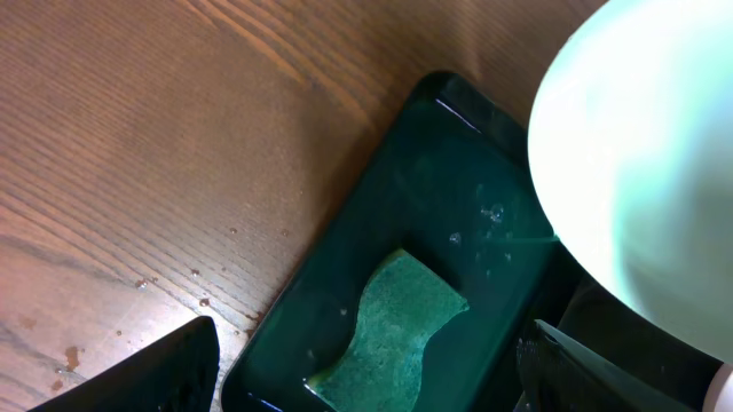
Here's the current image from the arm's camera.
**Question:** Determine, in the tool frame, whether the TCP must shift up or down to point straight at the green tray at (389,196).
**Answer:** down

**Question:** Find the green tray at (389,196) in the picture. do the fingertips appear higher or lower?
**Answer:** lower

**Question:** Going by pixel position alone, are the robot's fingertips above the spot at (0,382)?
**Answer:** yes

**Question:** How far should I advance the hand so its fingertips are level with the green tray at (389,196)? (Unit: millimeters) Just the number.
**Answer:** 189

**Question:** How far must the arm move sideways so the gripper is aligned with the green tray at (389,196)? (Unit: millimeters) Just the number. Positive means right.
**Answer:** +16

